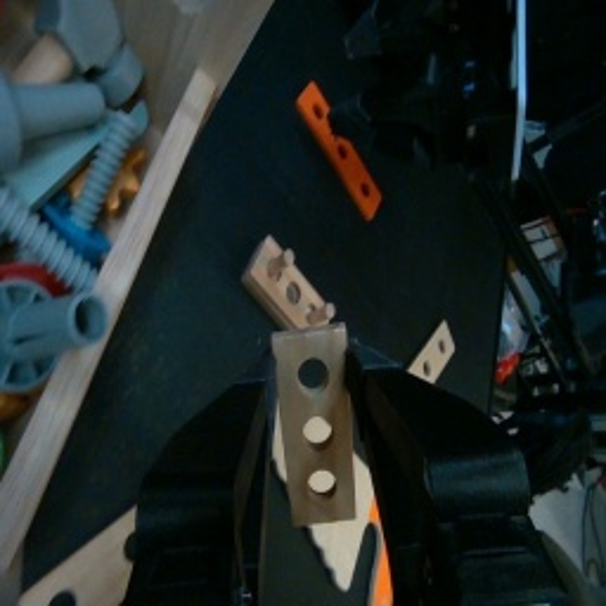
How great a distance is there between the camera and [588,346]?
0.661 meters

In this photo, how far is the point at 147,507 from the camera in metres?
0.069

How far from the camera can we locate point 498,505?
7.2 centimetres

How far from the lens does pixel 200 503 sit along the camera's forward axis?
70mm

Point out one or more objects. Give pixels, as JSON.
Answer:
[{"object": "small wooden pegged block", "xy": [289, 282]}, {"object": "orange strip", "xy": [339, 147]}]
